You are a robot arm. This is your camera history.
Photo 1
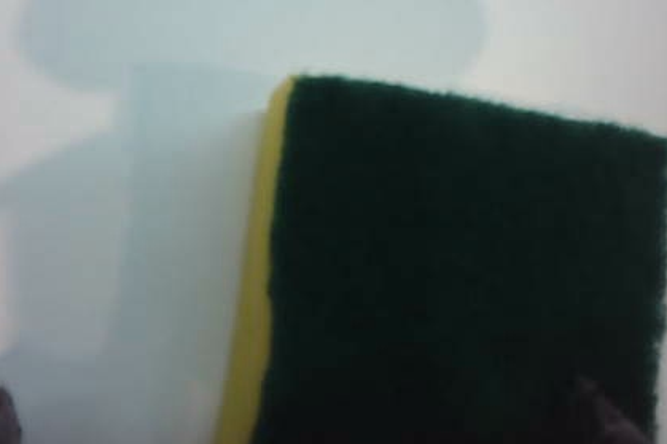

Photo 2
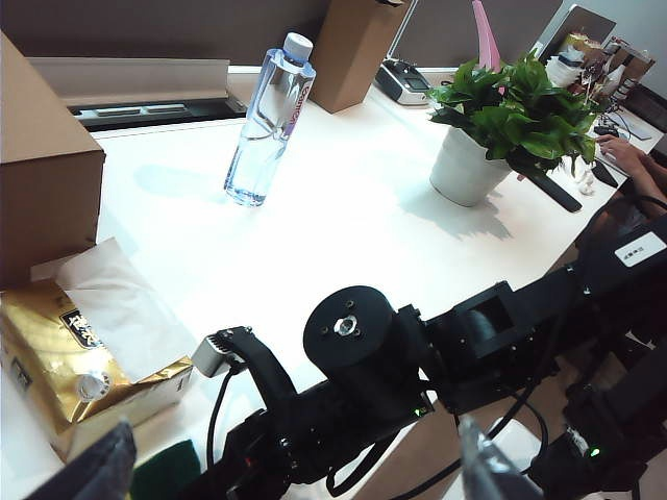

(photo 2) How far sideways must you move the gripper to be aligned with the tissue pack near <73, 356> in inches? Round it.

It's 8 inches to the left.

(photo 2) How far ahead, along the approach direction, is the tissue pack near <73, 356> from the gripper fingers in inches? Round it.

Estimated 8 inches.

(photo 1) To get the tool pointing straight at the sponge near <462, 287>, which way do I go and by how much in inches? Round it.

Approximately 1 inch to the right and 0 inches up.

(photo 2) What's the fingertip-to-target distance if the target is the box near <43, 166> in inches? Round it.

It's 13 inches.

